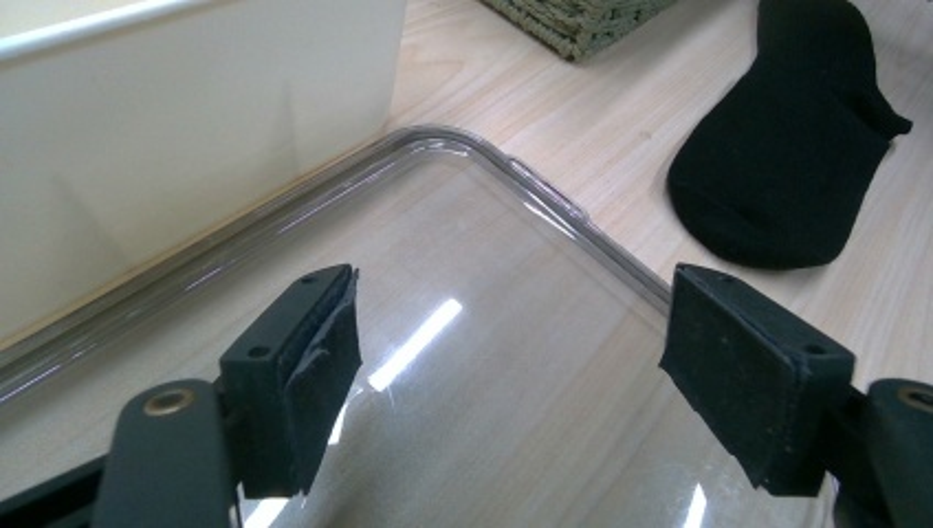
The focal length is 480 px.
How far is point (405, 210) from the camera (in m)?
0.173
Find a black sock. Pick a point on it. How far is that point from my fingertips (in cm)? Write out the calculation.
Where the fingertips would meet: pixel (510, 291), depth ~ 11.2 cm
Black sock: pixel (784, 155), depth ~ 22.5 cm
Forward = object depth - fingertip depth = 22.5 - 11.2 = 11.3 cm
Right of the fingertips ~ 14.2 cm
Down from the fingertips ~ -5.8 cm
Straight-line distance = sqrt(forward**2 + right**2 + down**2) = sqrt(11.3**2 + 14.2**2 + (-5.8)**2) = 19.1 cm
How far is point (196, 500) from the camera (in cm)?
4.8
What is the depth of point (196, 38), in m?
0.100
